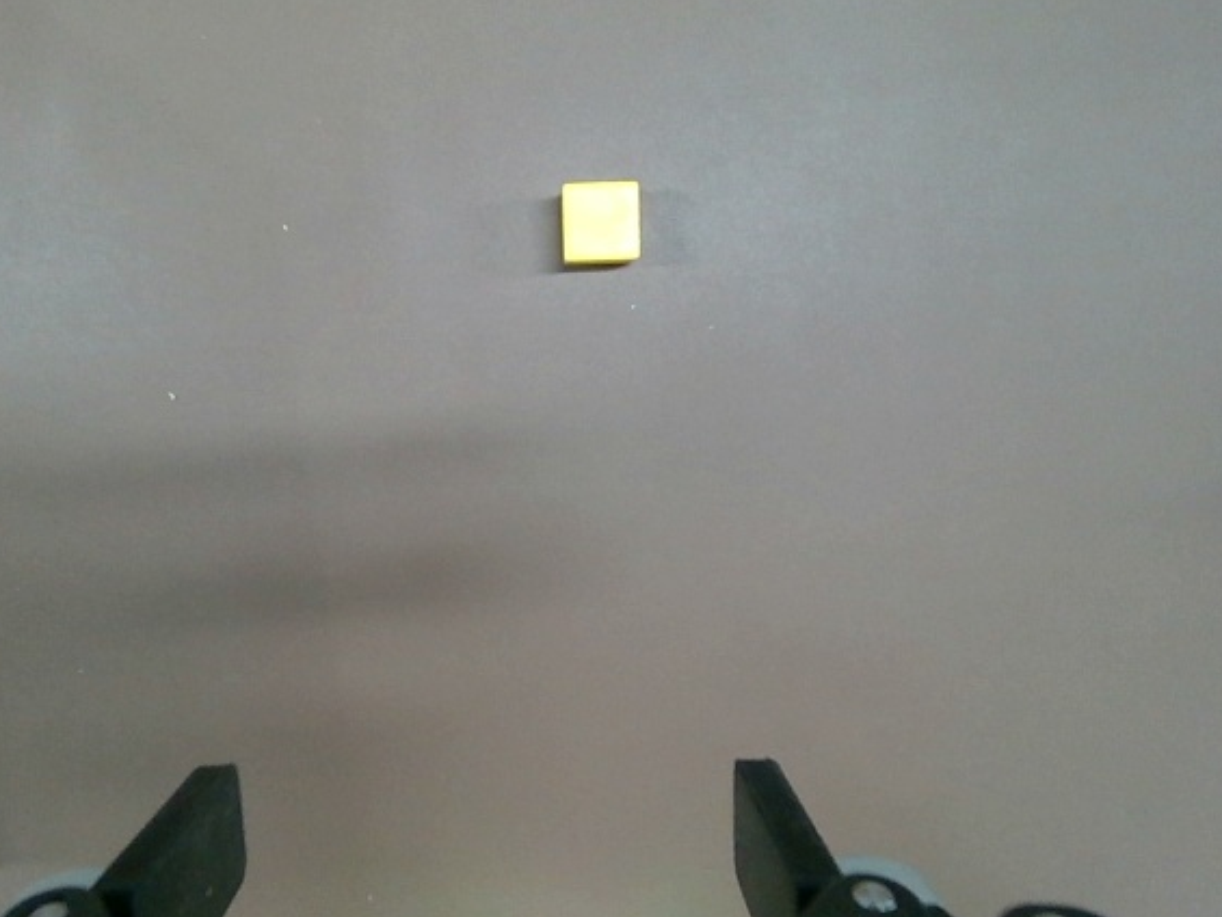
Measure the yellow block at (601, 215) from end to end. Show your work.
True span ≈ 5.3 cm
Opposite edges: (601, 182), (601, 264)
Apparent span = 264 − 182 = 82 px
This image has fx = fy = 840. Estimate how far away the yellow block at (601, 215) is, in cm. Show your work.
Distance from the camera = focal length × true span / apparent span = 840 × 5.3 / 82 = 54.3 cm
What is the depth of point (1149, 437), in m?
0.620
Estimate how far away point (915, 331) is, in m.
0.608
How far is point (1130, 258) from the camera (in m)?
0.594
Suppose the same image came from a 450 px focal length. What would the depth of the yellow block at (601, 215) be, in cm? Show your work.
Distance from the camera = focal length × true span / apparent span = 450 × 5.3 / 82 = 29.1 cm
